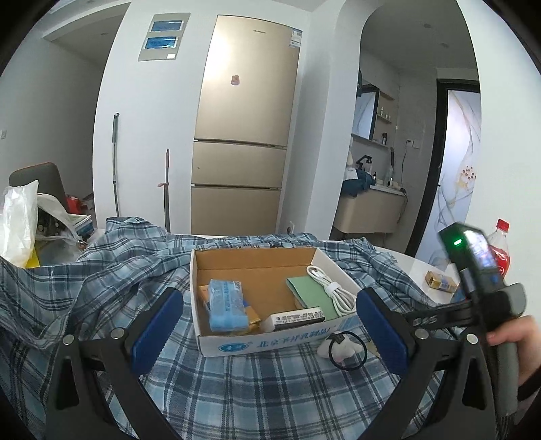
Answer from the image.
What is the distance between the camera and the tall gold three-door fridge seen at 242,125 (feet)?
About 3.3 feet
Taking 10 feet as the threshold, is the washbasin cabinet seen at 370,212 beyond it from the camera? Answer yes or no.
No
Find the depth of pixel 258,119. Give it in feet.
About 3.3 feet
